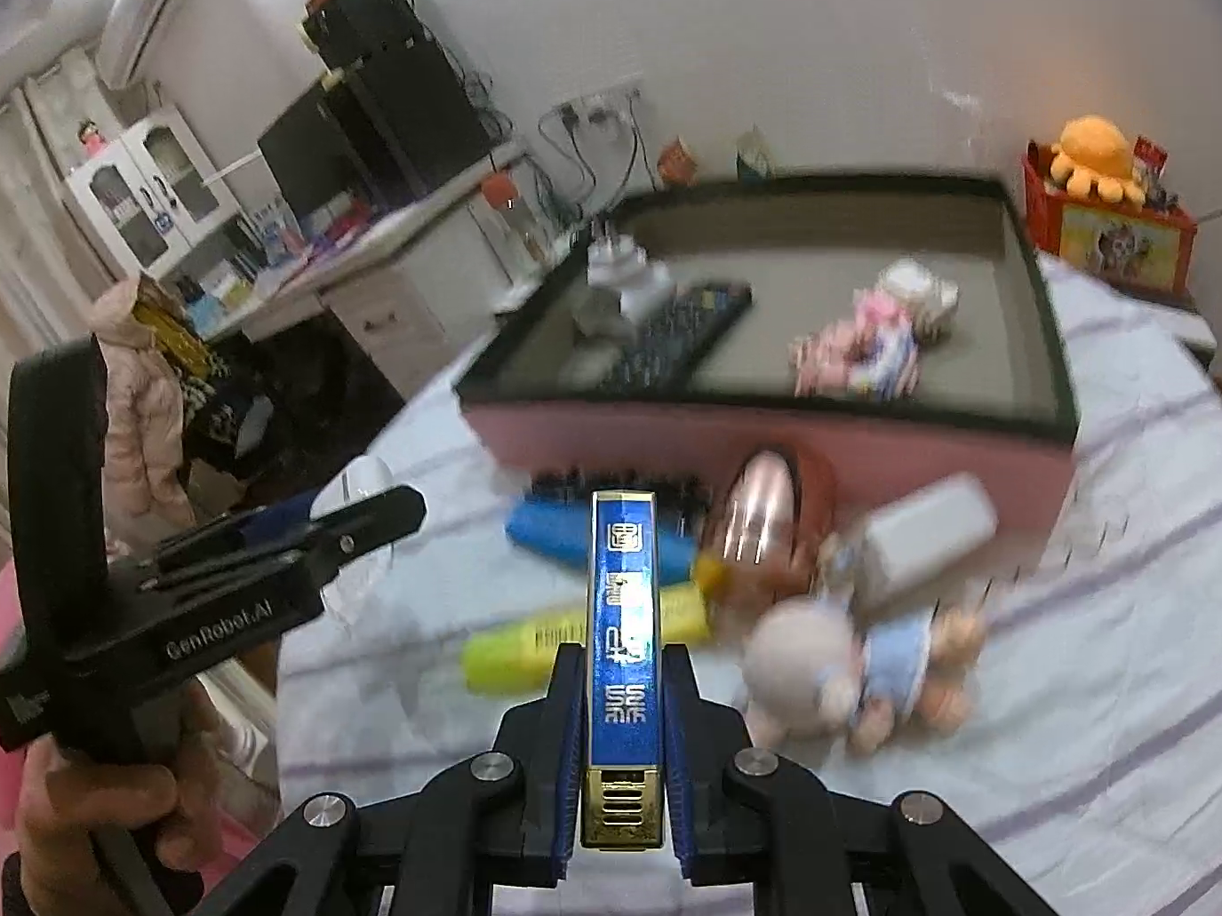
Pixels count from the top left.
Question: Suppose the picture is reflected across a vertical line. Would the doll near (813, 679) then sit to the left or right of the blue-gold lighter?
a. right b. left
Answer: b

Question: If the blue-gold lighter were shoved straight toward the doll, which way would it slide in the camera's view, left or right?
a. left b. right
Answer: b

